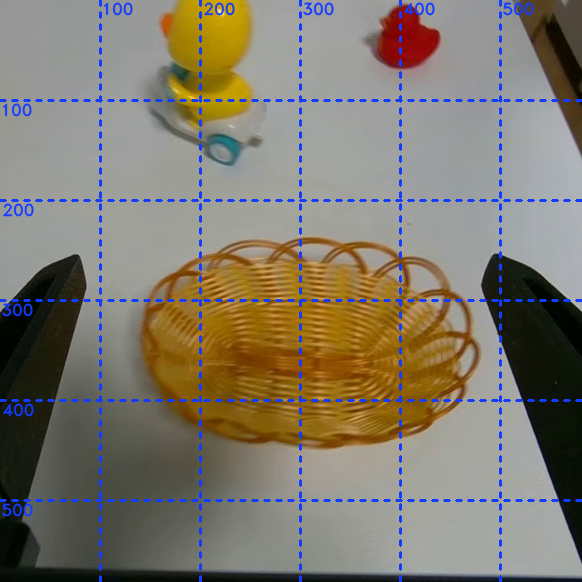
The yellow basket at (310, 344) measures 20.9 centimeters across.
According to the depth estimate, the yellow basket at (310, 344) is 31.4 centimeters from the camera.
